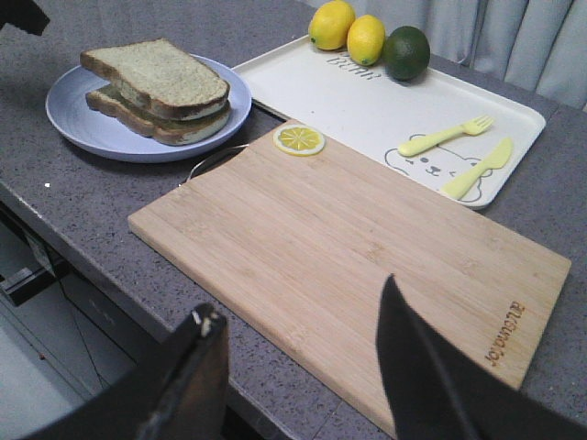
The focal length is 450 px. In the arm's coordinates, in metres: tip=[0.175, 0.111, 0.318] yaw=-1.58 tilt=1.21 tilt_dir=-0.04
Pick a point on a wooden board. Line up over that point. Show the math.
Wooden board: pixel (339, 248)
Where the gripper would land: below the picture
Error right in the picture ≈ 0.054 m
Error up in the picture ≈ 0.210 m
Picture right, in the arm's axes = (cos(yaw), sin(yaw)) = (cos(-1.58), sin(-1.58)) = (-0.009, -1.000)
Picture up, in the arm's axes = (-sin(yaw), cos(yaw)) = (1.000, -0.009)
Move = error right × picture right + error up × picture up = 0.054 × (-0.009, -1.000) + 0.210 × (1.000, -0.009) = (0.210, -0.056) m
New position = tip + move = (0.175, 0.111) + (0.210, -0.056) = (0.385, 0.055) m
Length of the move = √(0.210² + (-0.056)²) = 0.217 m
Lined up before moving (within 0.02 m)? 0.217 ≥ 0.02, so no
